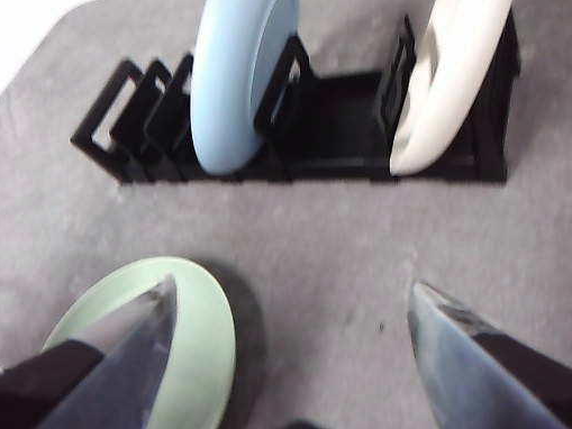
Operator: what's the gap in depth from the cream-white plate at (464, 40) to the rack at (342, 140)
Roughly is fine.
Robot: 20cm
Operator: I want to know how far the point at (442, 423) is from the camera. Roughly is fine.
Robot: 11cm
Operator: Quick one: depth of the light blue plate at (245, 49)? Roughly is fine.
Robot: 33cm
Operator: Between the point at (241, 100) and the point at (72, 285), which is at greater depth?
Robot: the point at (72, 285)
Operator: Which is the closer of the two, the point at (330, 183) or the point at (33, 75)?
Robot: the point at (330, 183)
